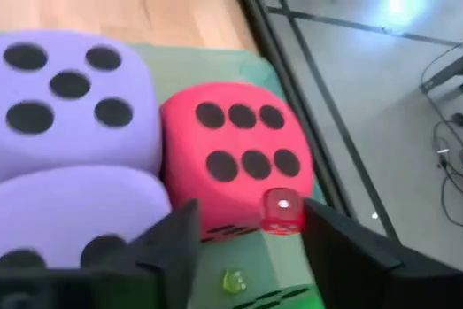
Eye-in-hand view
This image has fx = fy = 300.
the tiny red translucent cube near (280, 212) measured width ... 1.3 centimetres
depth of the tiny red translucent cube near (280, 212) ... 9.5 centimetres
